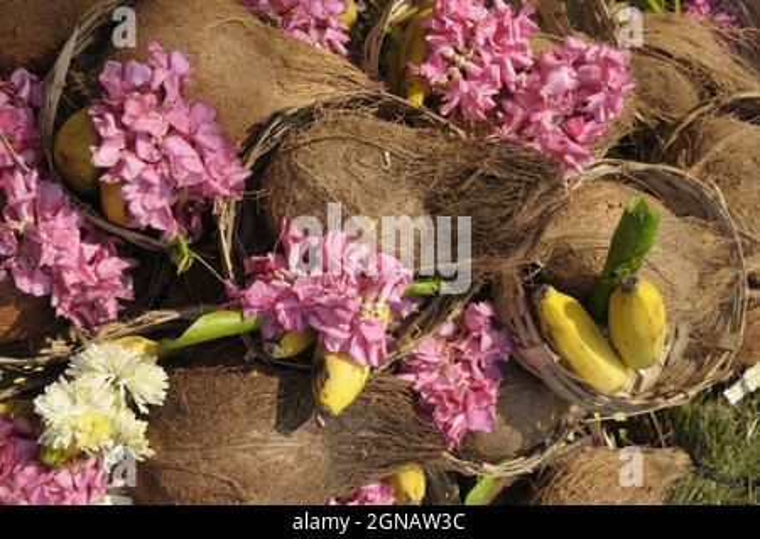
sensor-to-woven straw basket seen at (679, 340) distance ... 0.977 m
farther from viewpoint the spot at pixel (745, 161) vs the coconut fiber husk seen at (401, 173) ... The spot at pixel (745, 161)
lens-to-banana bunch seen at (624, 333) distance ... 0.900 m
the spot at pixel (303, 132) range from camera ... 0.869 m
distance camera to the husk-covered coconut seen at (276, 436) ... 0.875 m
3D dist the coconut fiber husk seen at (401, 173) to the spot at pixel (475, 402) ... 0.185 m
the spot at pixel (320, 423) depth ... 0.884 m
